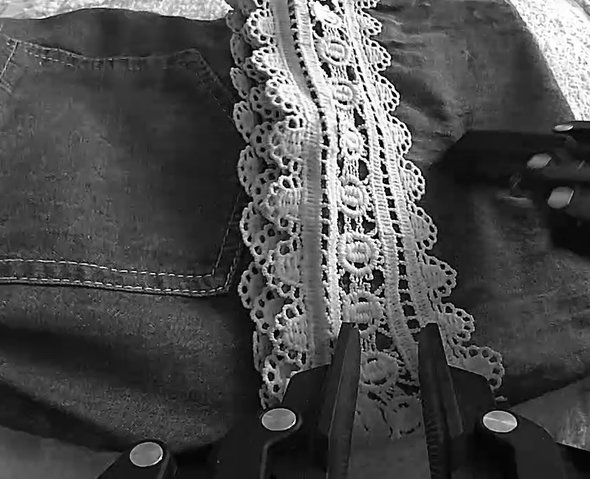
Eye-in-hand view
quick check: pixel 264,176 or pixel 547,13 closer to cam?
Pixel 264,176.
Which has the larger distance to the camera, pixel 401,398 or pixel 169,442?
Pixel 401,398.
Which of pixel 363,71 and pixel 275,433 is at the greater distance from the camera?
Pixel 363,71.
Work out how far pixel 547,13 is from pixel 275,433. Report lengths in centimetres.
Roughly 36.7 centimetres.
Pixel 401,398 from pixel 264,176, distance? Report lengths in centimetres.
Roughly 8.0 centimetres.
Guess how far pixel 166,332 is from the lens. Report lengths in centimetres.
Roughly 11.2 centimetres.
